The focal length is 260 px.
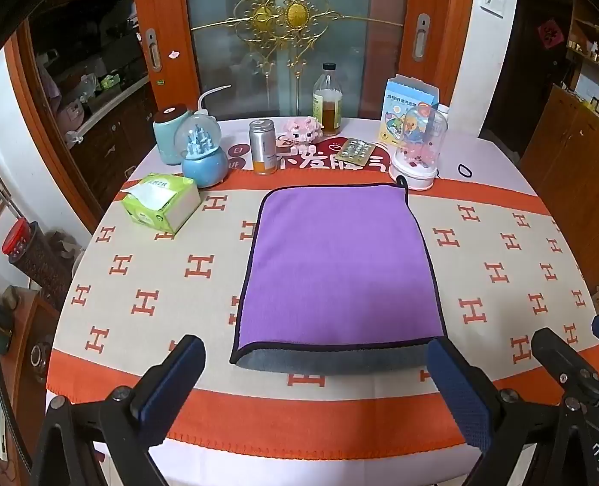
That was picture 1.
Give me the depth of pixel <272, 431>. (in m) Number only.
0.255
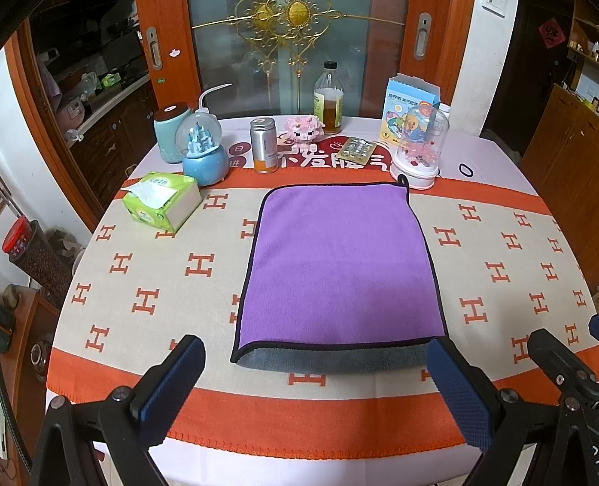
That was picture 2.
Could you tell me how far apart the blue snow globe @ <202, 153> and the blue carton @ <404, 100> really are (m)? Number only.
0.473
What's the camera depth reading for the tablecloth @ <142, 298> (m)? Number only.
0.369
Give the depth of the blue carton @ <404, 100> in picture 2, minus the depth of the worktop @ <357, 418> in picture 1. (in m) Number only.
0.273
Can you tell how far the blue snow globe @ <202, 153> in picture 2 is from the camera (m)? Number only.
0.483
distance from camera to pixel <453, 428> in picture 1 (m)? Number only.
0.234
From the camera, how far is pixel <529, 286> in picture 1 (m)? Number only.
0.359
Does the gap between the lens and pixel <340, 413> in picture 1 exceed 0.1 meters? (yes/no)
Yes
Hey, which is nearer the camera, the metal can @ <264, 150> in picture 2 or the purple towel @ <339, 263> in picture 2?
purple towel
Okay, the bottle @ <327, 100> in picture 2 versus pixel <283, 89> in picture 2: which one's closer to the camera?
bottle @ <327, 100> in picture 2
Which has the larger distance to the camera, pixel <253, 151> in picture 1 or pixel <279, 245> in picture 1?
pixel <253, 151> in picture 1
